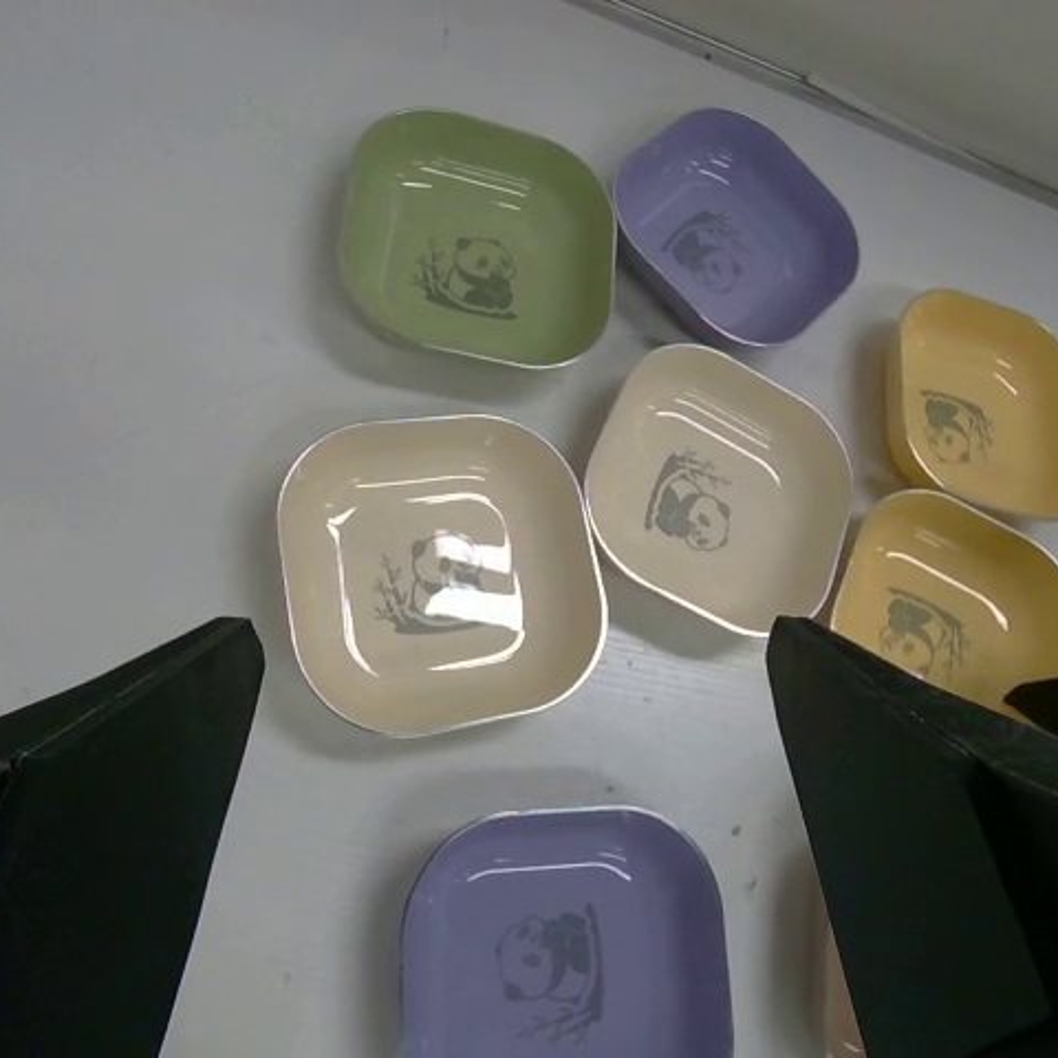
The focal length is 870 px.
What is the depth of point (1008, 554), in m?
0.50
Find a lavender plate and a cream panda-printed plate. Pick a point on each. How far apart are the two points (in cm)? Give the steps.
Lavender plate: pixel (565, 931), depth ≈ 38.7 cm
Cream panda-printed plate: pixel (446, 605), depth ≈ 41.5 cm
Difference across the image ≈ 15.6 cm
Depth difference = 41.5 - 38.7 = 2.8 cm
Distance = √(difference across the image² + depth difference²) = √(15.6² + 2.8²) = 15.8 cm
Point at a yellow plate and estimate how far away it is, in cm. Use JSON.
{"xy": [986, 395], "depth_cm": 56.5}
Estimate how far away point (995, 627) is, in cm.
51.1
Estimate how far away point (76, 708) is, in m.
0.10
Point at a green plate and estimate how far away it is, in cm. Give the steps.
Position in the image: (477, 225)
Edge pixels: (347, 211), (613, 265)
Span in pixels = √((613 - 347)² + (265 - 211)²) = 271 px
Real span ≈ 14.2 cm
Distance = focal length · real span / span in pixels = 870 · 14.2 / 271 = 45.6 cm
